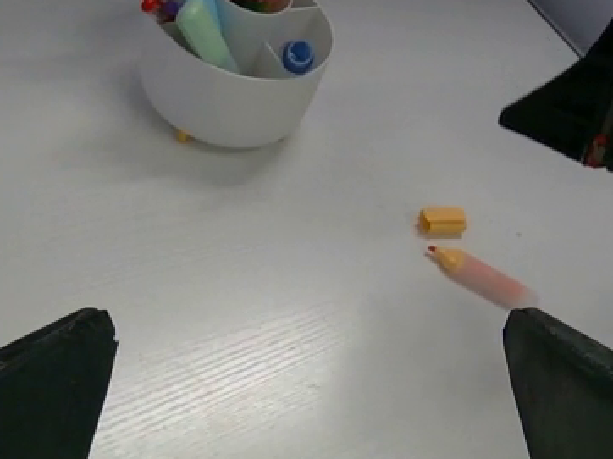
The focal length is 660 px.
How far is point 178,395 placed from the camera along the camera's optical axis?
0.420 m

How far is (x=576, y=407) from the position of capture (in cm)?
10.7

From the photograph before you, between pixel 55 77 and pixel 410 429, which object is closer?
pixel 410 429

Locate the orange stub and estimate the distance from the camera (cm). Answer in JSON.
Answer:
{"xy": [442, 222], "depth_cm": 57.1}

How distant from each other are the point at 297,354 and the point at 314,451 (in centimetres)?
6.9

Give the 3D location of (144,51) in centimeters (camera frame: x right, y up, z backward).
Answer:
(-12.2, 13.4, -50.9)

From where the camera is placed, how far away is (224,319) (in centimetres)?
46.3

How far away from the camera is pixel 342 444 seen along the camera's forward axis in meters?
0.433

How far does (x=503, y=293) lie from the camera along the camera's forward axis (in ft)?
1.810

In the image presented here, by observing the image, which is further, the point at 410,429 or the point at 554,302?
the point at 554,302

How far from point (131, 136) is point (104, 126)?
0.074ft

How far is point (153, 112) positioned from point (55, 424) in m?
0.462

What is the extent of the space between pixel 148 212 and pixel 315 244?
0.131 meters

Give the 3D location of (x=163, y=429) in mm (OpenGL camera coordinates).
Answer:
(-87, -122, -404)

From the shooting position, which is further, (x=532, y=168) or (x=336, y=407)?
(x=532, y=168)

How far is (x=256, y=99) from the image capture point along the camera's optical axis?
497mm

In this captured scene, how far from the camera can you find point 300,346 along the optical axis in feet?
1.536

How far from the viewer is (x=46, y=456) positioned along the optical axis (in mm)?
119
